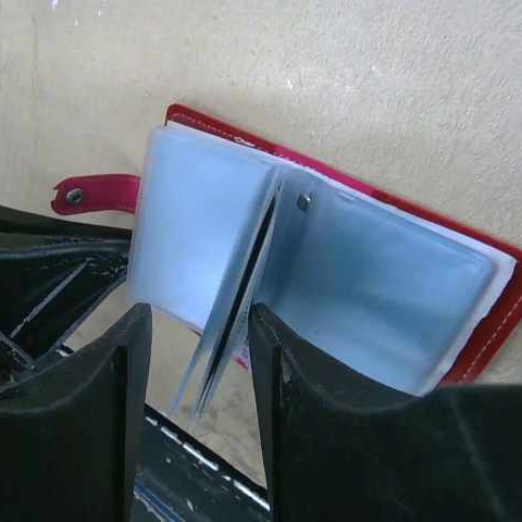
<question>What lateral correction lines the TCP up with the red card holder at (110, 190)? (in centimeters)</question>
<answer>left: 4.4 centimeters</answer>
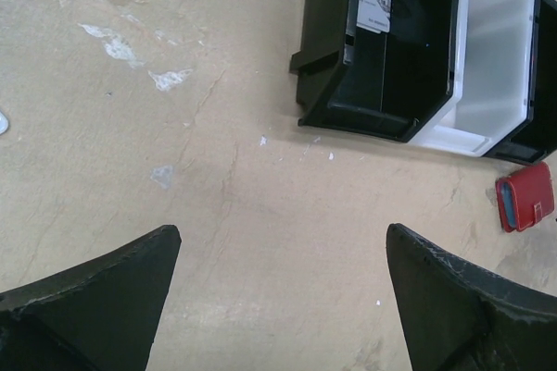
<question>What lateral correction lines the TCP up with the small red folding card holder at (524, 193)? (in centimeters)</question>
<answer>right: 30.6 centimeters</answer>
